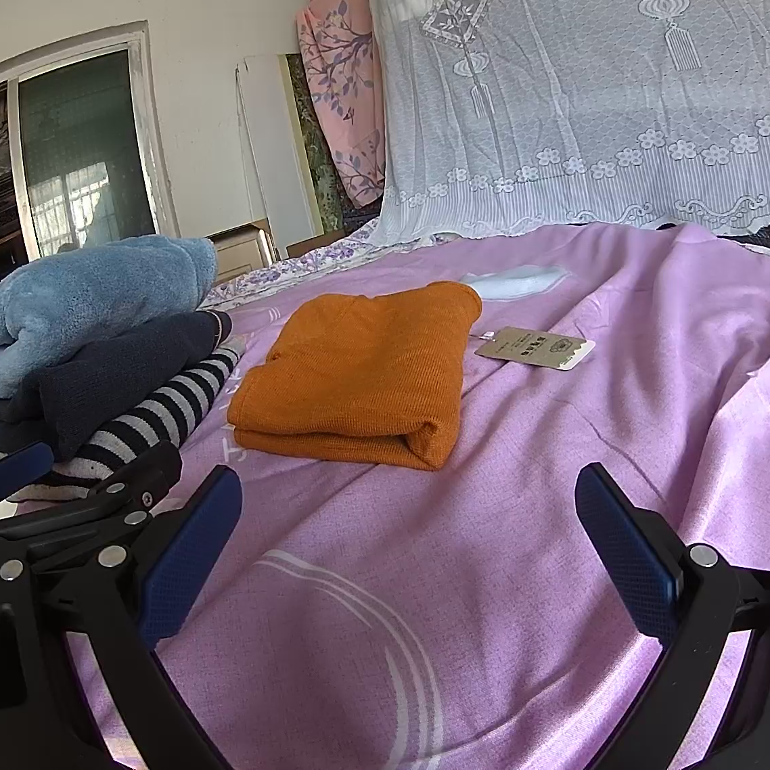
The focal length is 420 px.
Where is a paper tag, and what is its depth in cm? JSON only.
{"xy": [532, 347], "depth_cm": 34.2}
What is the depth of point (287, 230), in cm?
152.8
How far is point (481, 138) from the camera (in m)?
0.804
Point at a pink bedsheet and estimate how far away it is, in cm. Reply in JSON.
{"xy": [644, 404], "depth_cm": 23.5}
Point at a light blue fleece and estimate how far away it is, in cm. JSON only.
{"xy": [82, 303], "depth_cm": 23.1}
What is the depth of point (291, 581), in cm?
16.8
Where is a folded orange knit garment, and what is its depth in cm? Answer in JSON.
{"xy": [360, 377], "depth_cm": 27.9}
